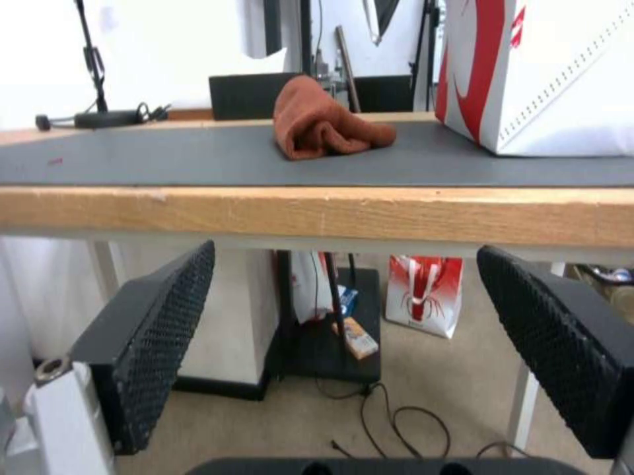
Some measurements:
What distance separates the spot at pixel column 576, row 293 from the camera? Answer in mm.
~91 millimetres.
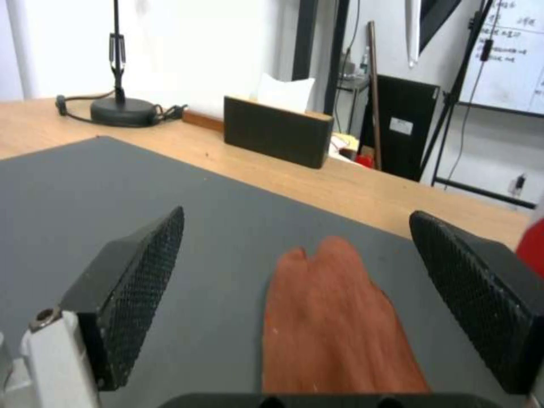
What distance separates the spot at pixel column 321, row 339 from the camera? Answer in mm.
~186 millimetres.
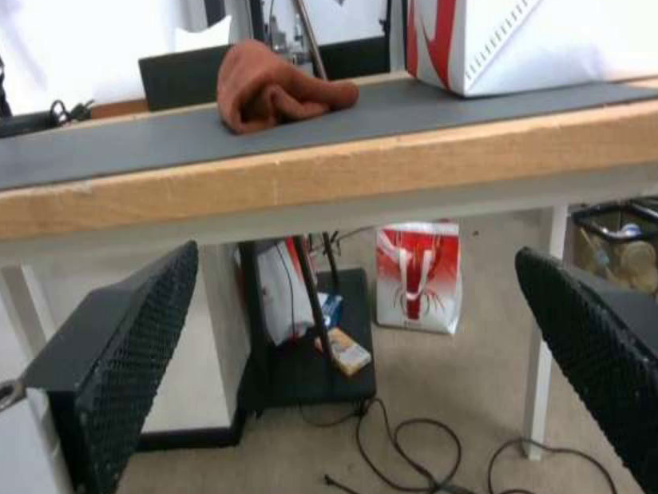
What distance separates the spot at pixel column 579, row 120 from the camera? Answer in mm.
~243 millimetres.
